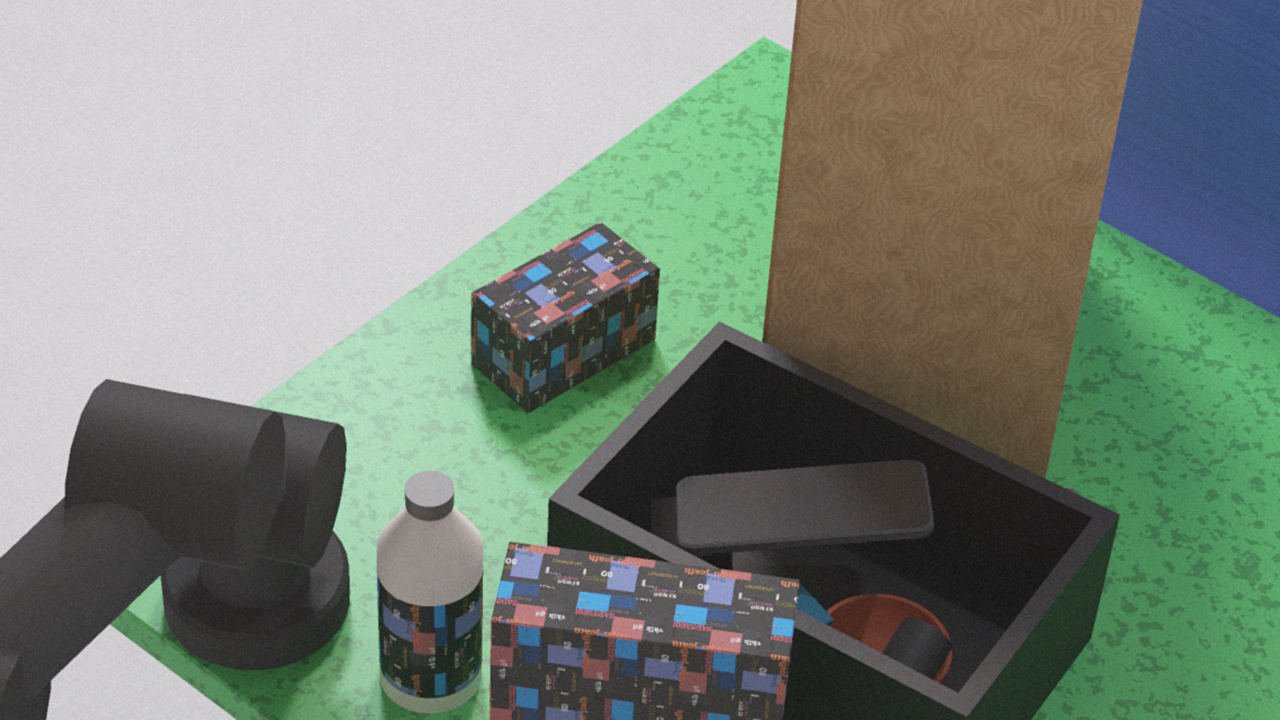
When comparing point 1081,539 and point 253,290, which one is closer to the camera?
point 1081,539

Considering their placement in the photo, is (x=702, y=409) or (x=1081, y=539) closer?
(x=1081, y=539)

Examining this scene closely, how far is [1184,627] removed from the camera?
1.958 m

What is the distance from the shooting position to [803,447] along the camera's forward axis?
1.981 meters

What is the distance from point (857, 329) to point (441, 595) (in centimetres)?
35.7

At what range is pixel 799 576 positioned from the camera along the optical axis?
1.971 metres

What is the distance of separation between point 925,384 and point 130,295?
1.411 meters

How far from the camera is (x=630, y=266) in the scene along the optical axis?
2082 mm

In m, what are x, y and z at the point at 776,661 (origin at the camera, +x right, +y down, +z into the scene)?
(0.077, 0.169, 1.657)

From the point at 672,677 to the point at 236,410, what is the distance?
0.290m

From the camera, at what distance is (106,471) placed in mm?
1650

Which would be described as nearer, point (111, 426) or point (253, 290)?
point (111, 426)

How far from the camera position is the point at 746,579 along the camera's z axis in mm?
1697

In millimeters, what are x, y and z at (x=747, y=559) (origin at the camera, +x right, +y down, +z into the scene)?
(72, 134, 1980)

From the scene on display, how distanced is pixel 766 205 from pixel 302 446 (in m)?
0.551

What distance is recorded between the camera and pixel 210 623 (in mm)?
1877

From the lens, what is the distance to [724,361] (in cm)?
197.5
